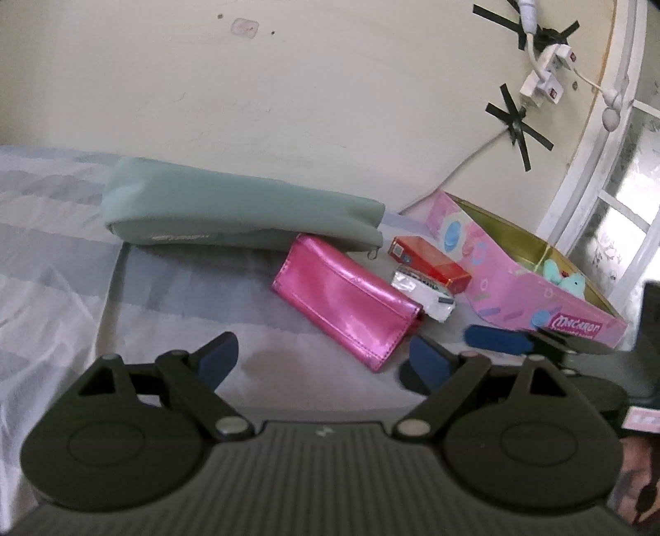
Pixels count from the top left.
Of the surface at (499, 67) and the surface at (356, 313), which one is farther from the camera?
surface at (499, 67)
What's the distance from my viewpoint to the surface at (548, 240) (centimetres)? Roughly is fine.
63
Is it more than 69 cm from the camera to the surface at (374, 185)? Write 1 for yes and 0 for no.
0
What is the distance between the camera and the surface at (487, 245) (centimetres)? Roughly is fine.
31
